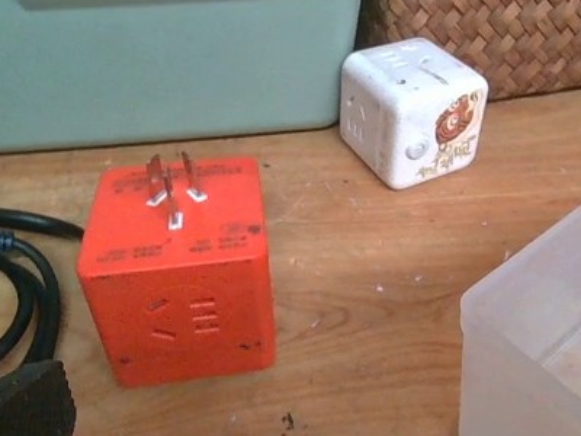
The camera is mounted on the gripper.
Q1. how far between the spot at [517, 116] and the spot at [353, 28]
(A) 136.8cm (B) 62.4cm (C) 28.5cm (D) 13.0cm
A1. (D)

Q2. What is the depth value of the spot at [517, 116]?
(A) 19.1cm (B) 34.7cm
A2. (B)

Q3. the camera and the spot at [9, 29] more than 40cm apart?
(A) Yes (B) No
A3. (B)

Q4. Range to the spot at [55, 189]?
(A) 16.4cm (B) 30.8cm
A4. (B)

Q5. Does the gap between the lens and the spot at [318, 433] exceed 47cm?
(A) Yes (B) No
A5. (B)

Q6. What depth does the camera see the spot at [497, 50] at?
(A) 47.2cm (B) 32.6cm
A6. (B)

